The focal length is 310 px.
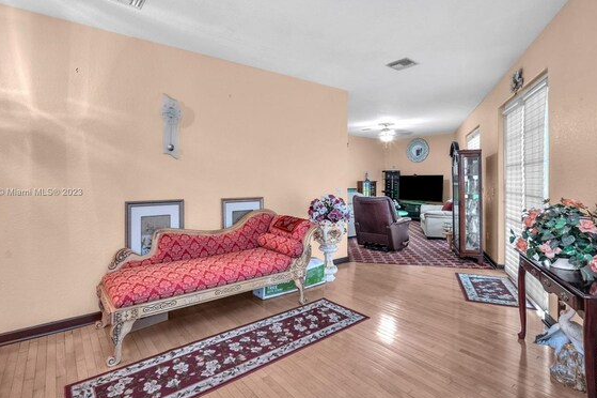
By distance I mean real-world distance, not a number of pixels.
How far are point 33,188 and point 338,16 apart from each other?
3.12 m

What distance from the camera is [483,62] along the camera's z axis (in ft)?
12.7

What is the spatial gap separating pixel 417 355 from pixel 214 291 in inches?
70.1

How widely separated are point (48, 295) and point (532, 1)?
4.87m

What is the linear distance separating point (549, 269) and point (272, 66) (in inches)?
137

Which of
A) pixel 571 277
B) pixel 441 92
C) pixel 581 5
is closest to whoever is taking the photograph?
pixel 571 277

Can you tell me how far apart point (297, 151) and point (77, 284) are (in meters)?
3.02

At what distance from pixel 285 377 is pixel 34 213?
2553mm

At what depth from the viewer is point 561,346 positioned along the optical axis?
2.16 metres

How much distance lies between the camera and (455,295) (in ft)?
12.1

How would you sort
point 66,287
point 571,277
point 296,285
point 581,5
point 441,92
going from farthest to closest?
point 441,92 > point 296,285 > point 66,287 > point 581,5 > point 571,277

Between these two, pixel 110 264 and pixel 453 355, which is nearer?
pixel 453 355

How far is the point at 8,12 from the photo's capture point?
8.15ft

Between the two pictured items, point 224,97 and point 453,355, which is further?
point 224,97

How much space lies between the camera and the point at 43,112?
8.67ft

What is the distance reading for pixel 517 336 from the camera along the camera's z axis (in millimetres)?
2723

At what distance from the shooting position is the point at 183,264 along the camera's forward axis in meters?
2.96

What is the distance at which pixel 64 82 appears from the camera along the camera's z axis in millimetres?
2724

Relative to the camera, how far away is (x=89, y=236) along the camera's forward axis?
2.86 meters

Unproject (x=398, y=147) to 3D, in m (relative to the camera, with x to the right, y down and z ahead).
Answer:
(3.40, -1.77, 10.53)

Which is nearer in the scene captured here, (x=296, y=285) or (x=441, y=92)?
(x=296, y=285)

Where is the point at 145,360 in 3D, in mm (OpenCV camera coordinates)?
(-1180, 1236, 2337)

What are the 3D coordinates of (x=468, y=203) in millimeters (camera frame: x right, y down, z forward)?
(2843, 76, 5257)
